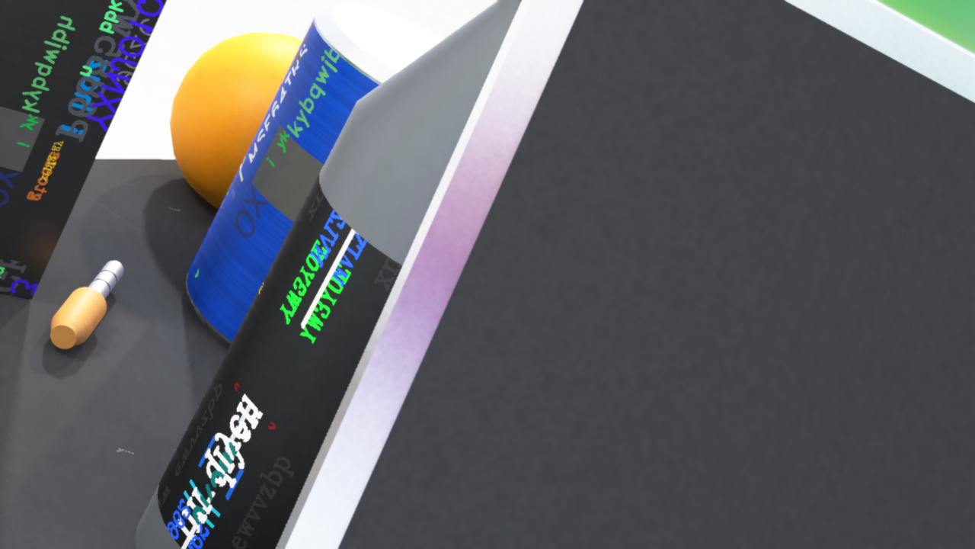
Camera distance of the plug located at column 84, row 309 (centimetres)?
45.2cm
Please tell me the depth of the spot at column 243, row 52 as seen from the camera. (in centimetres)
55.9cm
Say the depth of the spot at column 342, row 123. (in centimetres)
46.4cm
Could you check if the spot at column 606, row 8 is closer to the camera than 40cm? Answer yes or no.
yes
what is distance of the spot at column 387, row 157 to the camera
(in centimetres)
33.3cm
Can you tell me which is farther away, the spot at column 274, row 409 or the spot at column 5, row 186?
the spot at column 5, row 186
Distance of the spot at column 261, row 367 from the lens (centimetres)?
35.6cm
How far apart, point to point, are the spot at column 606, row 8 and the plug located at column 84, row 309 (centimetres)?
22.7cm
